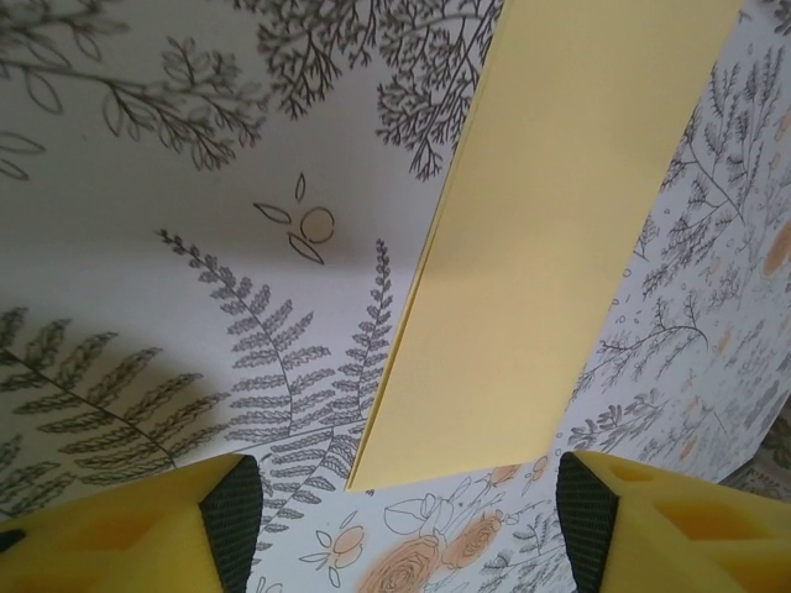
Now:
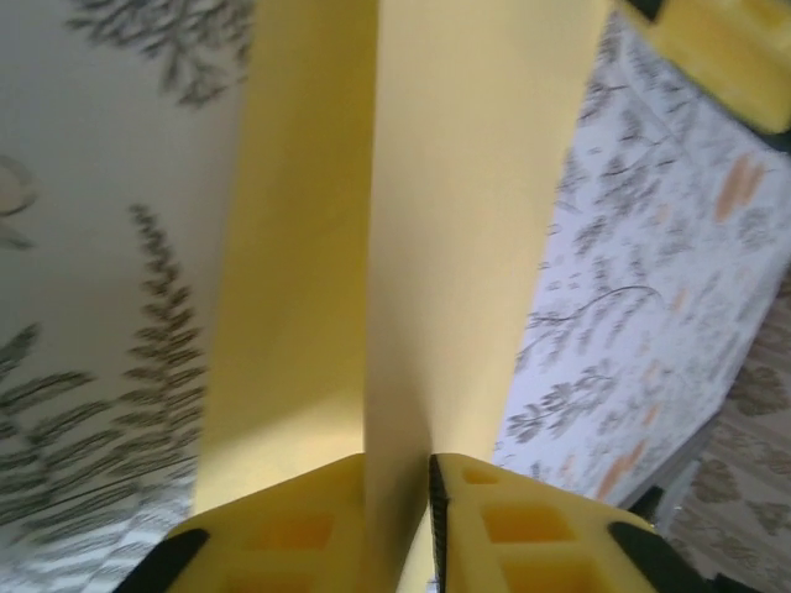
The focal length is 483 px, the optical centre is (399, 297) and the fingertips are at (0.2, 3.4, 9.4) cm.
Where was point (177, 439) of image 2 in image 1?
[360, 403]
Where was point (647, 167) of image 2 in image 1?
[707, 225]
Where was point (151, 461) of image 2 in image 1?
[344, 417]
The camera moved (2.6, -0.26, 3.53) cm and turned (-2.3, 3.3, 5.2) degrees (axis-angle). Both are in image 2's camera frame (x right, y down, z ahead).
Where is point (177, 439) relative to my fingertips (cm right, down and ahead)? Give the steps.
Match in image 1: (360, 403)
Lens distortion: small
With the camera's turn undone = (360, 403) rotated by (2.3, -3.3, -5.2) degrees = (341, 388)
Shift in x = 341 - 177 = 164 px
Pixels from centre = 341 - 399 = -58 px
Depth = (focal length × move right - pixels from centre × move ahead) / shift = (483 × 2.6 - (-58) × 3.53) / 164 = (1255.8 - (-204.74)) / 164 = 1460.54 / 164 = 8.9 cm
Right of the camera = (x - centre x) × depth / focal length = (177 - 399) × 8.9 / 483 = -4.1 cm
Down from the camera = (y - centre y) × depth / focal length = (439 - 297) × 8.9 / 483 = 2.6 cm
From the fingertips = (right, down, depth) - fingertips = (-4.1, 2.6, 8.9) - (0.2, 3.4, 9.4) = (-4.3, -0.8, -0.5) cm
Between the fingers? maybe
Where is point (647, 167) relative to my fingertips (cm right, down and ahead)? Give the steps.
Match in image 1: (707, 225)
Lens distortion: small, but there's too little parallax to triangulate reliably
Estimated depth ≈ 17.9 cm
Right of the camera = (x - centre x) × depth / focal length = (647 - 399) × 17.9 / 483 = 9.2 cm
Down from the camera = (y - centre y) × depth / focal length = (167 - 297) × 17.9 / 483 = -4.8 cm
From the fingertips = (right, down, depth) - fingertips = (9.2, -4.8, 17.9) - (0.2, 3.4, 9.4) = (9.0, -8.2, 8.5) cm
Between the fingers? no
